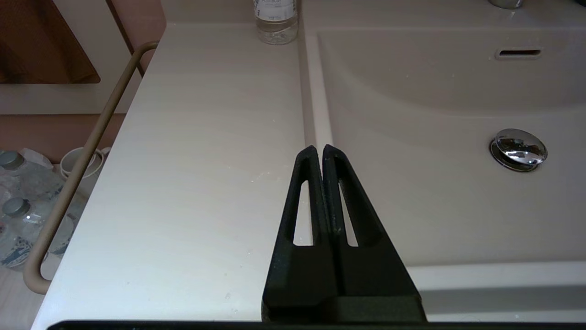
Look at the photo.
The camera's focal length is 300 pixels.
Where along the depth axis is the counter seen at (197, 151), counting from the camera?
Around 32.8 cm
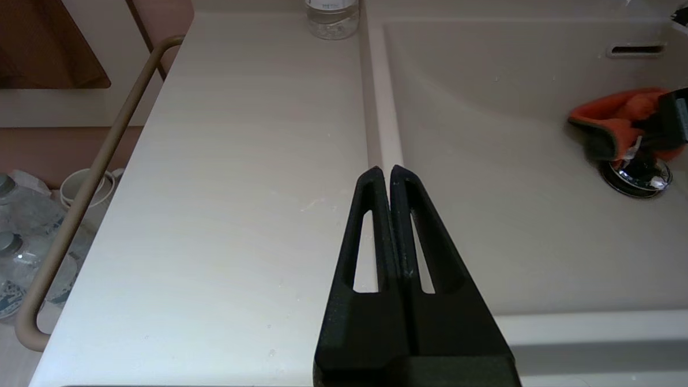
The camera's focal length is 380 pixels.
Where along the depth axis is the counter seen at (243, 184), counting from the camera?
Around 32.5 cm
